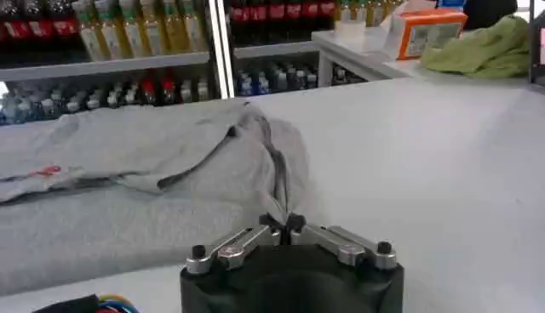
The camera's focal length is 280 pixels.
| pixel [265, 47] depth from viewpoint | 112 centimetres |
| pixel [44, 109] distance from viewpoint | 107 centimetres |
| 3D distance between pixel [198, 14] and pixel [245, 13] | 17 centimetres |
